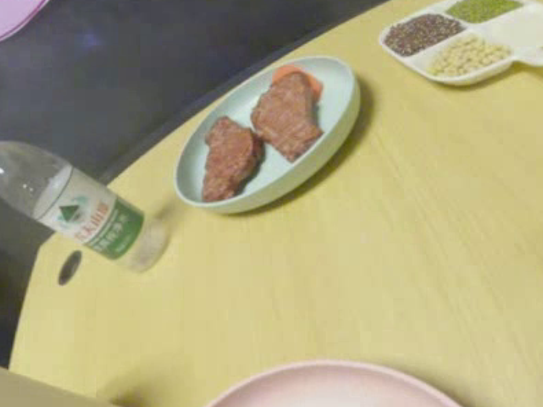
<question>Which of the spot at 22,191 or the spot at 459,344 is the shorter distance from the camera? Reply in plain English.</question>
<answer>Should be the spot at 459,344.</answer>
<question>Depth reading at the spot at 392,231? (in mm) Reply in plain English.</question>
<answer>About 292 millimeters from the camera.</answer>
<question>The spot at 392,231 from the spot at 7,112, distance? (in mm) Reply in plain English.</question>
<answer>683 millimeters</answer>
<question>How far away from the viewer does the spot at 7,112 sit? (in mm) Reply in plain English.</question>
<answer>I'd estimate 672 millimeters.</answer>
<question>What is the direct line distance between the spot at 22,191 and the spot at 407,319? (in mm) Reply in plain English.</question>
<answer>My estimate is 337 millimeters.</answer>
<question>200 millimeters — is the spot at 386,270 closer than that to the camera? True or false?</question>
<answer>False.</answer>
